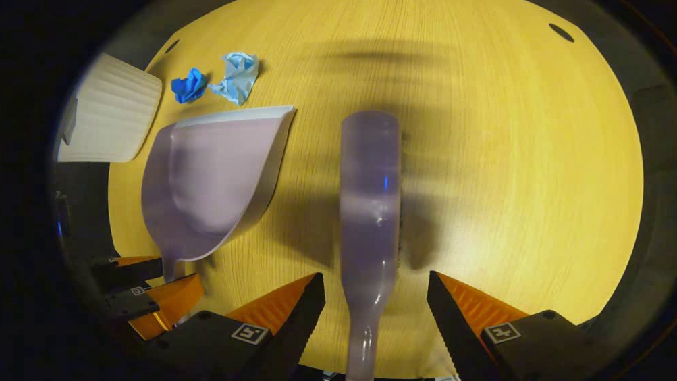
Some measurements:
**Question:** How far off is point (356, 188) from whoever took this picture?
(a) 13 centimeters
(b) 20 centimeters
**Answer:** (a) 13 centimeters

**Question:** Between the tabletop located at (511, 148) and point (348, 44), how far is it?
(a) 52 centimeters
(b) 31 centimeters
(c) 19 centimeters
(d) 11 centimeters
**Answer:** (c) 19 centimeters

**Question:** Find the depth of point (440, 188).
(a) 15 centimeters
(b) 100 centimeters
(c) 54 centimeters
(d) 29 centimeters
**Answer:** (a) 15 centimeters

**Question:** what depth is the tabletop located at (511, 148) at
(a) 14 centimeters
(b) 7 centimeters
**Answer:** (a) 14 centimeters

**Question:** Farther one, point (416, 65) or point (316, 346)?
(a) point (416, 65)
(b) point (316, 346)
**Answer:** (b) point (316, 346)

**Question:** distance camera point (348, 44)
(a) 27 centimeters
(b) 17 centimeters
**Answer:** (b) 17 centimeters

**Question:** Point (396, 357) — depth?
(a) 17 centimeters
(b) 28 centimeters
**Answer:** (a) 17 centimeters

**Question:** How far is point (241, 140) from point (440, 188)?
(a) 19 centimeters
(b) 11 centimeters
(c) 32 centimeters
**Answer:** (a) 19 centimeters

